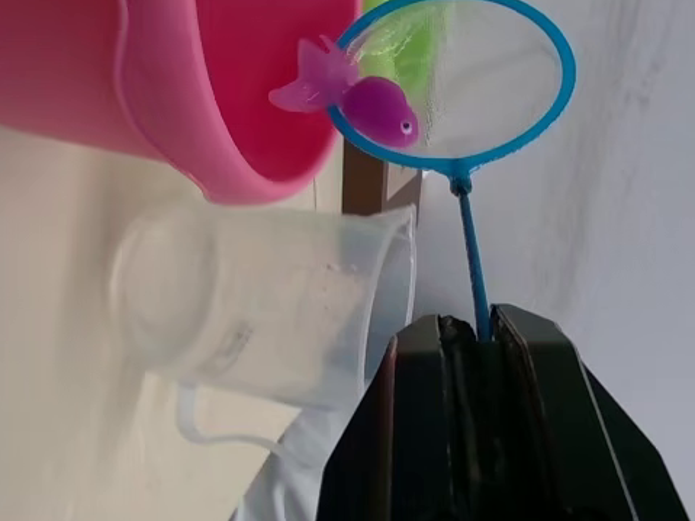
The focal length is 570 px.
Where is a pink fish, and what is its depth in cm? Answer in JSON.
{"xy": [363, 99], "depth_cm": 16.4}
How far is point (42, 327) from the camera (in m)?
0.21
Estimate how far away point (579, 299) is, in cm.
80.4
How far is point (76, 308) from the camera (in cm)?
22.4
